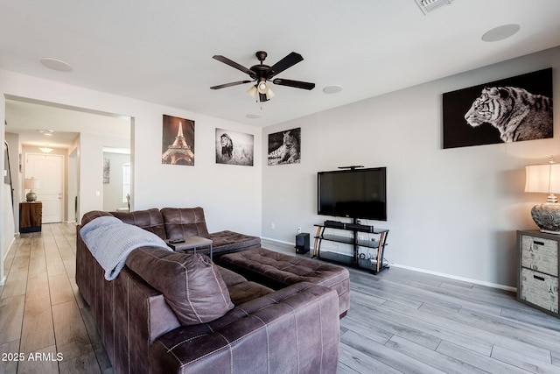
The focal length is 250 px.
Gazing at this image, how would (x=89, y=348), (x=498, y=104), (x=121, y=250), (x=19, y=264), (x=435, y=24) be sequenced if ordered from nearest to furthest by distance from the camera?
(x=121, y=250), (x=89, y=348), (x=435, y=24), (x=498, y=104), (x=19, y=264)

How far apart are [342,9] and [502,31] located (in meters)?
1.67

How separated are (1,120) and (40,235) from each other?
439cm

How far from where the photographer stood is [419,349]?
1.90 meters

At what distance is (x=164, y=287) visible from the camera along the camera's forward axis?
3.64 feet

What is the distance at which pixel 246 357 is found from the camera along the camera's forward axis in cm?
102

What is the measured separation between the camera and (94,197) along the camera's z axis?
21.5 feet

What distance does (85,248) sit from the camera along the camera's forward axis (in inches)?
93.3

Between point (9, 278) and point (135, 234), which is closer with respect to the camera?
point (135, 234)

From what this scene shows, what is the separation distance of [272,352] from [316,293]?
16.3 inches

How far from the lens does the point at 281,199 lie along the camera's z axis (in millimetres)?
5598

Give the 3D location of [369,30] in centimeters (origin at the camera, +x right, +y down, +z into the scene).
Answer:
(85, -149, 234)

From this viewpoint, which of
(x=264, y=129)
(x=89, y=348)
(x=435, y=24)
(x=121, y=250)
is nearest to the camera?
(x=121, y=250)

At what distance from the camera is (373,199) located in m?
3.85

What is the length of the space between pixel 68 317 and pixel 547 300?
181 inches

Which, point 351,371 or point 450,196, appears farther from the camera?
point 450,196

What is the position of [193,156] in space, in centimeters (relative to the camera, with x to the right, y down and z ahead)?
(-170, -60, 484)

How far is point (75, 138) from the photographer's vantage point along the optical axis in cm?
709

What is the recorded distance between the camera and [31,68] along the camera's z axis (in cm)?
303

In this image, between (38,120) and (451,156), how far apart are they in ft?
25.1

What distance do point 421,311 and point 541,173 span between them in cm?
186

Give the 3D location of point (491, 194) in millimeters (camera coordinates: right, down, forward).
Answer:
(2654, 88, 3086)
